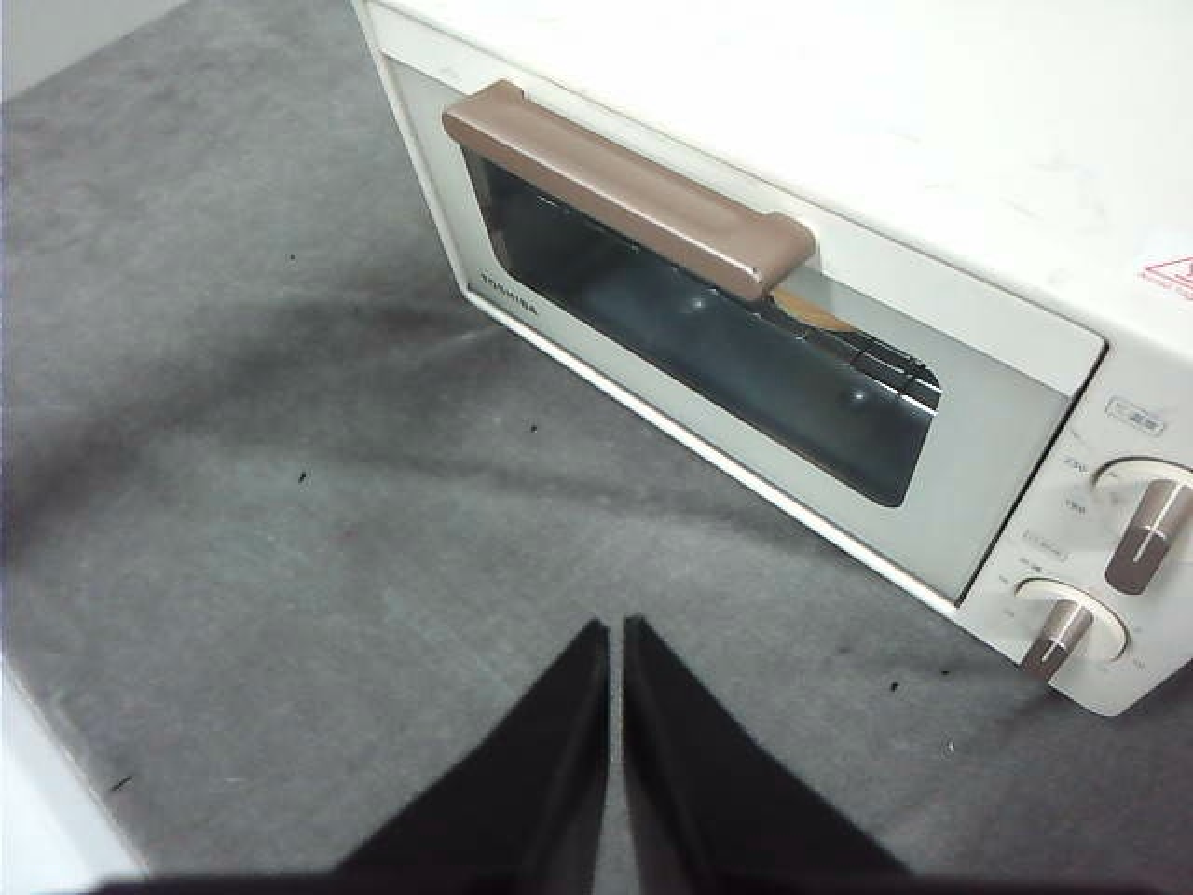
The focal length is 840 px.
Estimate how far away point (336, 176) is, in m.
0.59
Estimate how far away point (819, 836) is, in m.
0.07
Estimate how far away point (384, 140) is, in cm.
61.1
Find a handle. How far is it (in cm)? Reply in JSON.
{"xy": [735, 247], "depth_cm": 24.2}
